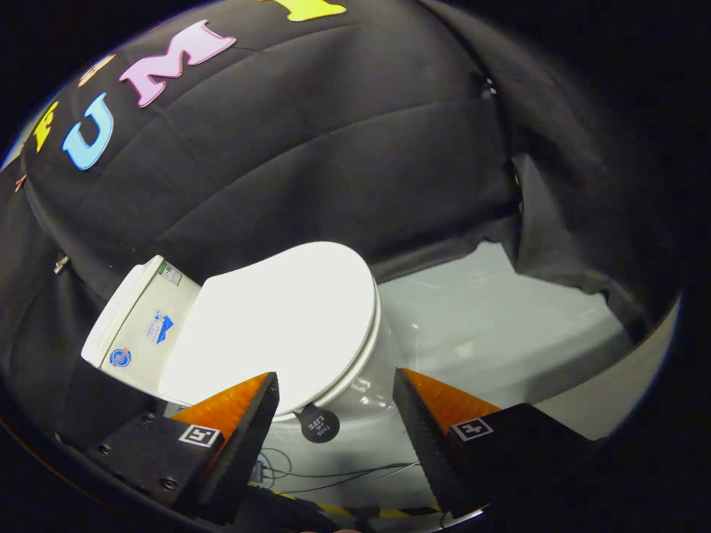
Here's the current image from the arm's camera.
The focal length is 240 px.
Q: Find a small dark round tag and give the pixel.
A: (318, 425)
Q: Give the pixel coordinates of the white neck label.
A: I'd need a view that shows the white neck label, and this one doesn't.
